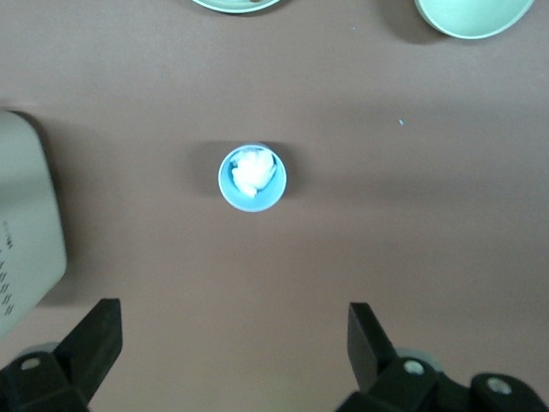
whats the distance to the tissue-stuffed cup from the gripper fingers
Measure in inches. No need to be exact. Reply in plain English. The tissue-stuffed cup sits 13 in from the gripper's fingertips.
